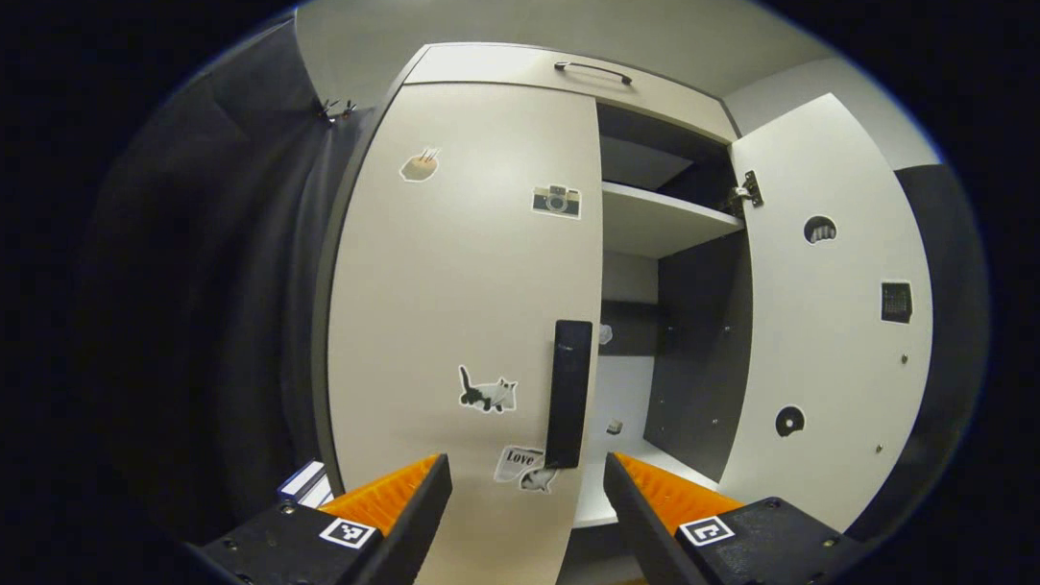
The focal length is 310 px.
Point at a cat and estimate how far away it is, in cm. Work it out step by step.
Location: (491, 398)
Edges: (462, 386), (514, 401)
Size in the image = sqrt((514 - 462)^2 + (401 - 386)^2) = 54 px
Real size: about 4.7 cm
Distance = focal length * real size / size in the image = 310 * 4.7 / 54 = 27.0 cm
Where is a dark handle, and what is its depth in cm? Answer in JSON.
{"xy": [571, 333], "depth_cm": 22.6}
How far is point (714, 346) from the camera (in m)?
0.401
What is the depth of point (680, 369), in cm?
48.3
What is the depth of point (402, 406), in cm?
24.1
